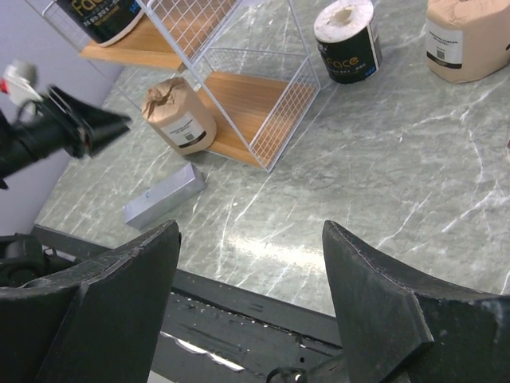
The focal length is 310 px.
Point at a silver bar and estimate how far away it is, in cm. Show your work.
Position in the image: (176, 189)
Endpoints: (125, 221), (200, 174)
Span in pixels = √((200 − 125)² + (221 − 174)²) = 89 px
Actual span ≈ 17.3 cm
Distance = focal length × actual span / span in pixels = 310 × 17.3 / 89 = 60.3 cm
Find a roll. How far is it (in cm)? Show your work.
Position in the image: (344, 27)
Endpoints: (318, 46), (377, 35)
Span in pixels = √((377 − 318)² + (46 − 35)²) = 60 px
Actual span ≈ 9.7 cm
Distance = focal length × actual span / span in pixels = 310 × 9.7 / 60 = 50.1 cm
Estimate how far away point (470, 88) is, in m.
0.47
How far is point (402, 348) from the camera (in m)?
0.06
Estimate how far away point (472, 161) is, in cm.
42.3
